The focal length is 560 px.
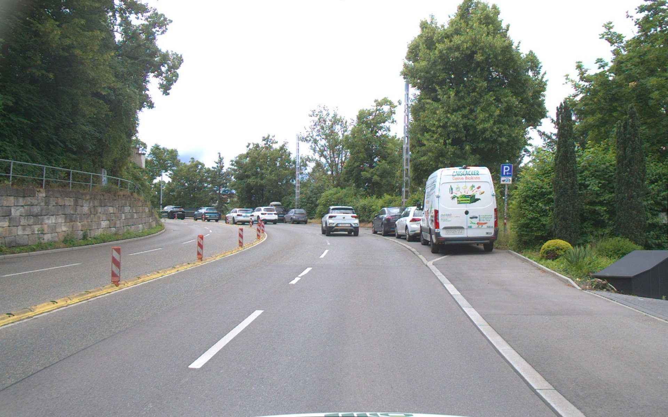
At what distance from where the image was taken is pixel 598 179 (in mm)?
15470

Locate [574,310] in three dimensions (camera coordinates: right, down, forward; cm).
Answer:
(346, 148, 827)

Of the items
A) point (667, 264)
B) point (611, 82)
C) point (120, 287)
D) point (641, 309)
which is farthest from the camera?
point (611, 82)

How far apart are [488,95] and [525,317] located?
27.2 m

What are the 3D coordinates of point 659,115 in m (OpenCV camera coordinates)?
(10.28, -2.74, 18.07)

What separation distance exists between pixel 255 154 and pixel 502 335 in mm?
61448

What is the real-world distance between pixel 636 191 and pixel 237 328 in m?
12.0

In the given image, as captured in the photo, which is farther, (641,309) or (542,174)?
(542,174)

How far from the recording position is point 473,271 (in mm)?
13101

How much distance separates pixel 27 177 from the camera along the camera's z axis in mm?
21344

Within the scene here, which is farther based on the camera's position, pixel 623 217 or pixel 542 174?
pixel 542 174

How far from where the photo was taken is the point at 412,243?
22.7 metres

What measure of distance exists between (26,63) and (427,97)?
23091mm

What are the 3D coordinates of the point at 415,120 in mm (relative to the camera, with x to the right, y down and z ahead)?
(4872, -5185, 35914)

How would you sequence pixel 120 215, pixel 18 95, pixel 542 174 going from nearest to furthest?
pixel 542 174
pixel 18 95
pixel 120 215

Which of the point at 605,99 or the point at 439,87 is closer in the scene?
the point at 605,99

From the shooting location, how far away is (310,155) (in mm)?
71901

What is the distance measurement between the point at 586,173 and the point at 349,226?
15.4 metres

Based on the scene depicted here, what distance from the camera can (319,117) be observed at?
66.1 meters

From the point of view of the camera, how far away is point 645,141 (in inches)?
582

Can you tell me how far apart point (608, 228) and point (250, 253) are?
10.9m

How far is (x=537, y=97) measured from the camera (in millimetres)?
35247

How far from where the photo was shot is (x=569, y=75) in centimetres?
1915
